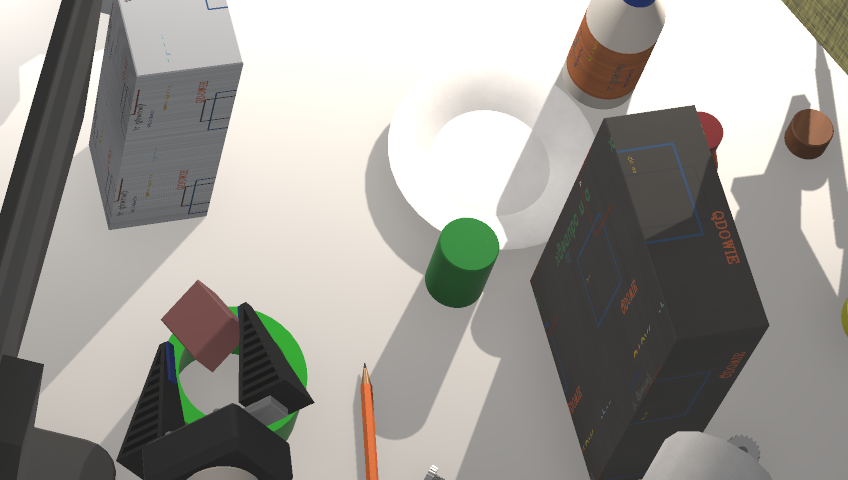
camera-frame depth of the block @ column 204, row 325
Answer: ~180 cm
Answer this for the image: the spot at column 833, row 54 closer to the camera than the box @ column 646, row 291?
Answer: no
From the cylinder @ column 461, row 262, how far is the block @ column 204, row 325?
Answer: ~37 cm
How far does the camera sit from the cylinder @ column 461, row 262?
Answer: ~214 cm
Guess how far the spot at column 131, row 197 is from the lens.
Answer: ~213 cm
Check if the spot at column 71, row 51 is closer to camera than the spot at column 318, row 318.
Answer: yes
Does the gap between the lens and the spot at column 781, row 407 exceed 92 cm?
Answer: yes
